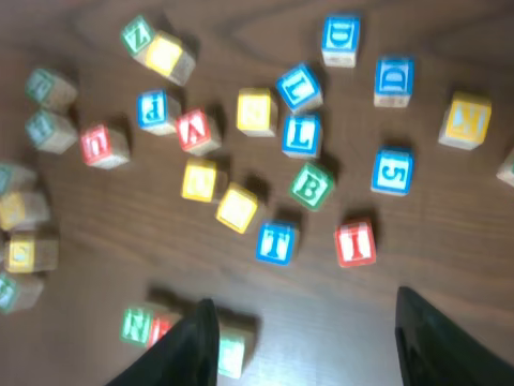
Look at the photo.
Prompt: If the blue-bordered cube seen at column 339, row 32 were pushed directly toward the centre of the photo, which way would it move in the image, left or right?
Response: left

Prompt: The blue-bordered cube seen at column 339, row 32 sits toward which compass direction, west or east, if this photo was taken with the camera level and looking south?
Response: west

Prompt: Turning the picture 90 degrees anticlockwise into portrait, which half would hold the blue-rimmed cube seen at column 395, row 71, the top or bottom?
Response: top

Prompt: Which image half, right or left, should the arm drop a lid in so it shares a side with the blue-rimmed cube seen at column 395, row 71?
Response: right

